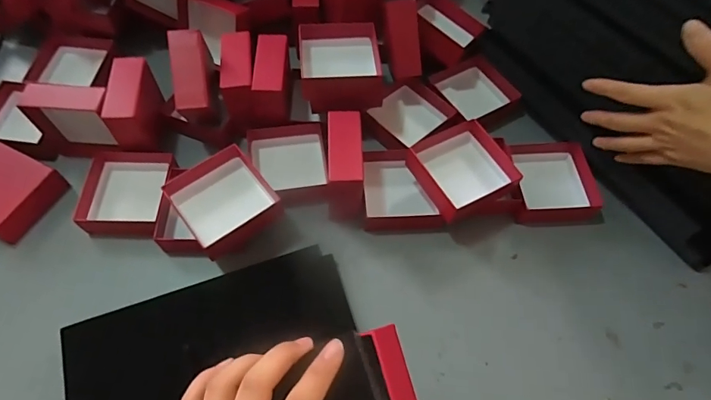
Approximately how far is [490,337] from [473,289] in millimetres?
52

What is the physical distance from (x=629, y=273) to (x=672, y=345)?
7.8cm

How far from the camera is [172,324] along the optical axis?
1.291 feet

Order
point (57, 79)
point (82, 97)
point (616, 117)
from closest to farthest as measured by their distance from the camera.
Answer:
point (616, 117)
point (82, 97)
point (57, 79)

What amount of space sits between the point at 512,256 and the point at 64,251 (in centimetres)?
50.8

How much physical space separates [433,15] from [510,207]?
30.8 centimetres

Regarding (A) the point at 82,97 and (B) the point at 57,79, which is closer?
(A) the point at 82,97

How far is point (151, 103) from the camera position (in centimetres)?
48.4

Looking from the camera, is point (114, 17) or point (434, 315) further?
point (114, 17)

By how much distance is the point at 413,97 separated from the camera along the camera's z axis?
586 millimetres

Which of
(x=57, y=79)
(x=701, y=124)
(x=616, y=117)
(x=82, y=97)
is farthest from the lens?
(x=57, y=79)

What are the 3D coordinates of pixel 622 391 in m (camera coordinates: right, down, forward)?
(0.256, 0.183, 0.421)

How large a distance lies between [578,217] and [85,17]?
0.655m

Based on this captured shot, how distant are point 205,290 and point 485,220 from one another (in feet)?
1.019

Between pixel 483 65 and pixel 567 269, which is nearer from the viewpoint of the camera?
pixel 567 269

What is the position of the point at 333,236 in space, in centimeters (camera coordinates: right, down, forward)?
(-2.5, 4.1, 47.7)

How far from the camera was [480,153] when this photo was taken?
49.9 centimetres

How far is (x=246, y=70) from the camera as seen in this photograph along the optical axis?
1.579 ft

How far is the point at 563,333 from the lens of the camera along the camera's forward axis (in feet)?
1.480

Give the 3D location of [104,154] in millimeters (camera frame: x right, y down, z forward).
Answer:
(-287, -52, 489)

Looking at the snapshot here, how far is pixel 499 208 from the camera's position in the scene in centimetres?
48.7

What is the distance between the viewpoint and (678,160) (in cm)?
40.9

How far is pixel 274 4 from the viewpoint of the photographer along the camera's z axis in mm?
548
